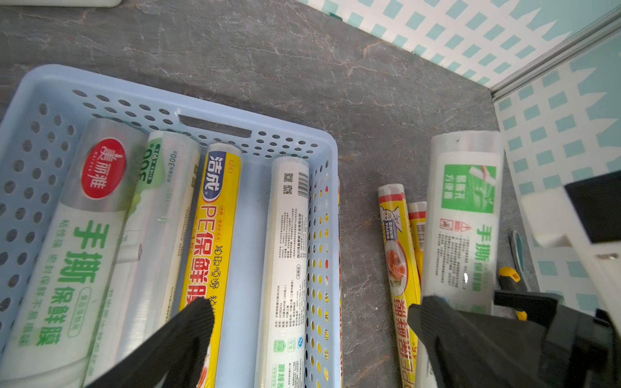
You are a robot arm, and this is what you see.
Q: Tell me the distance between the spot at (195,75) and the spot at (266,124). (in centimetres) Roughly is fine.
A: Approx. 15 cm
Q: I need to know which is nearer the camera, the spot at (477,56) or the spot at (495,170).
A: The spot at (495,170)
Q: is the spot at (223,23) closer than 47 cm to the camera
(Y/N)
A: Y
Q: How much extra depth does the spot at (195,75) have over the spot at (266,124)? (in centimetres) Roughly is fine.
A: Approx. 7 cm
